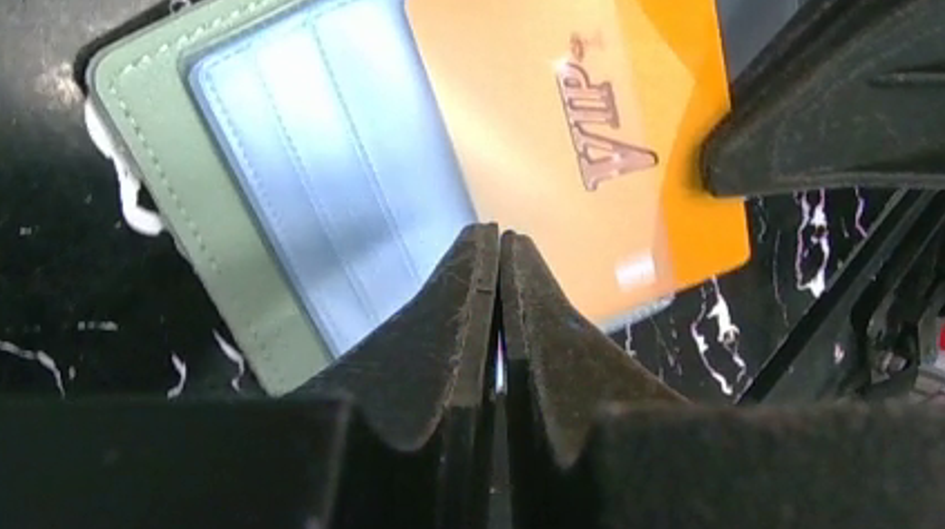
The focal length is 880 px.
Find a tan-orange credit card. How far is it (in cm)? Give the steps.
Location: (573, 52)
Opposite edges: (463, 171), (725, 81)
Size in the image = √((725 - 463)² + (171 - 81)²) = 277 px
Physical size ≈ 5.3 cm
Depth = focal length · physical size / size in the image = 880 · 5.3 / 277 = 16.8 cm
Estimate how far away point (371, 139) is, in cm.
15.0
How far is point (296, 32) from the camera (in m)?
0.140
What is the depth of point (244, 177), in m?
0.143
